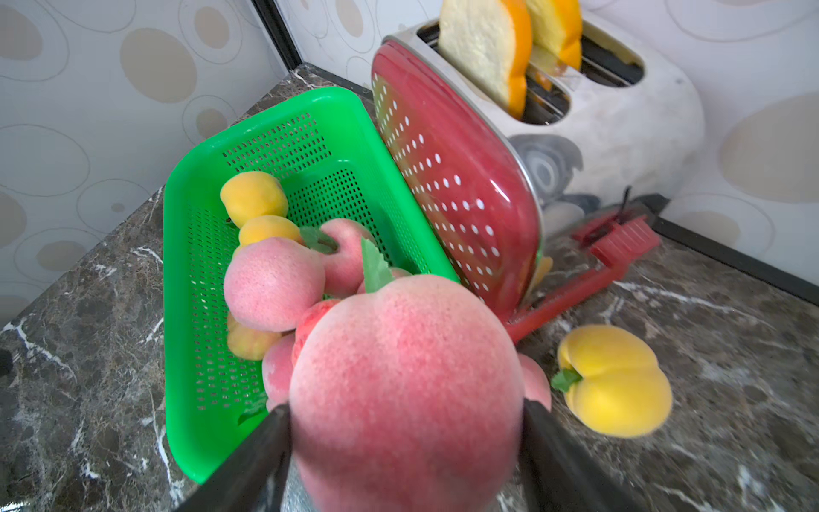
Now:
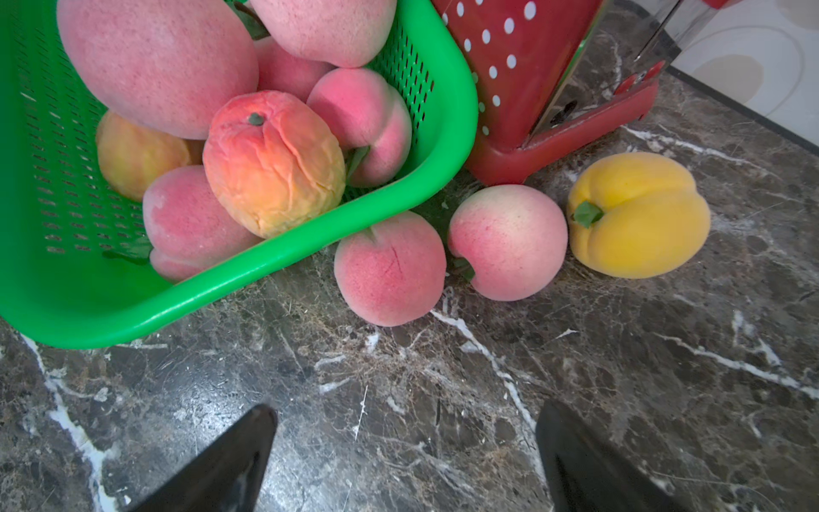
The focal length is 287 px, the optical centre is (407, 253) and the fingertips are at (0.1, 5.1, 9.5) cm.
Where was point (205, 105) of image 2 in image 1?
[293, 309]
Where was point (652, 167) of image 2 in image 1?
[610, 348]
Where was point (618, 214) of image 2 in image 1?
[590, 384]
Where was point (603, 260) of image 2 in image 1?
[585, 419]
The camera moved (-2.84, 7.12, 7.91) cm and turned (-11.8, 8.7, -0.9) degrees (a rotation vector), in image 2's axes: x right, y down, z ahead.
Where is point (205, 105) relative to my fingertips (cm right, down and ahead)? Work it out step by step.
Same point in image 1: (293, 309)
Lens distortion: small, but non-square pixels can throw off triangulation
Estimated depth ≈ 14.5 cm
Right of the camera ≈ -10.2 cm
Down from the camera ≈ -7.0 cm
Offset = (right, down, depth) − fingertips = (-10.2, -7.0, 14.5) − (0.1, 5.1, 9.5) = (-10.3, -12.1, 5.0) cm
Between the fingers? no
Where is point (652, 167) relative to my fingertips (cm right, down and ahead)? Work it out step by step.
Same point in image 1: (610, 348)
Lens distortion: small, but non-square pixels can throw off triangulation
Estimated depth ≈ 18.1 cm
Right of the camera ≈ 15.4 cm
Down from the camera ≈ -5.1 cm
Offset = (right, down, depth) − fingertips = (15.4, -5.1, 18.1) − (0.1, 5.1, 9.5) = (15.3, -10.2, 8.6) cm
Between the fingers? no
